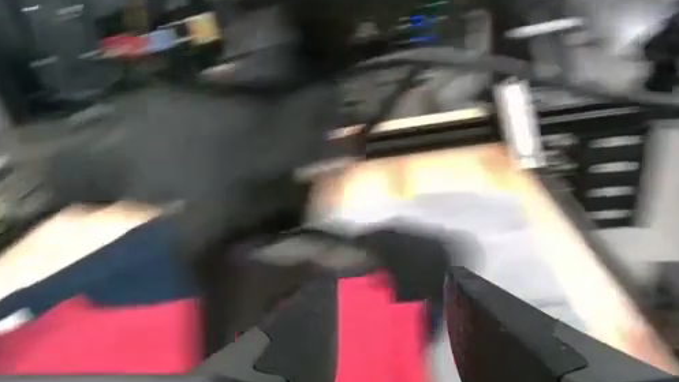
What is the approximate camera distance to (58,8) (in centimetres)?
391.9

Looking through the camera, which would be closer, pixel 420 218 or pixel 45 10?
pixel 420 218

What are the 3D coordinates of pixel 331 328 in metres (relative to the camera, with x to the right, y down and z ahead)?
(-0.002, 0.027, 0.085)

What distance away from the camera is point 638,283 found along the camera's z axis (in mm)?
360

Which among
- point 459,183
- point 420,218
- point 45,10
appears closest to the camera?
point 420,218

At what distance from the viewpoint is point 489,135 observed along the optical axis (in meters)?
0.693

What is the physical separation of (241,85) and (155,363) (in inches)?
10.80

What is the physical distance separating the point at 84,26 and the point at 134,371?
4.481m

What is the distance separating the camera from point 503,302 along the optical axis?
0.082m

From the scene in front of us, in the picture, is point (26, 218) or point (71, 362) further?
point (26, 218)

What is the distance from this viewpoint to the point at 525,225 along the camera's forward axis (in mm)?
473

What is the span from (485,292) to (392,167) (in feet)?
1.961

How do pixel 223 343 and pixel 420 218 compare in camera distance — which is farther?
pixel 420 218

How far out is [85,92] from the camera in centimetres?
416.3

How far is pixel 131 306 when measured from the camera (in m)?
0.454

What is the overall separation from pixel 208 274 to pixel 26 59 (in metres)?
4.893

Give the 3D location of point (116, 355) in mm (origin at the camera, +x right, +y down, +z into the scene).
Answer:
(-189, 140, 370)

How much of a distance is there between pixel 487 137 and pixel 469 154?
0.157ft

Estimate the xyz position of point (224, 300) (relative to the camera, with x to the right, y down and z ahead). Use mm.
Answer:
(-51, 49, 197)

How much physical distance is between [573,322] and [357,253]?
0.776ft

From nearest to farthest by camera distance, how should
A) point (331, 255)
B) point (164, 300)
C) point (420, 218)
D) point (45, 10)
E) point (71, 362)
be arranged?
1. point (331, 255)
2. point (71, 362)
3. point (164, 300)
4. point (420, 218)
5. point (45, 10)

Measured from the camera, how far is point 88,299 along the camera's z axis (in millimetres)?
479

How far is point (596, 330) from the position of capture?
1.071 feet
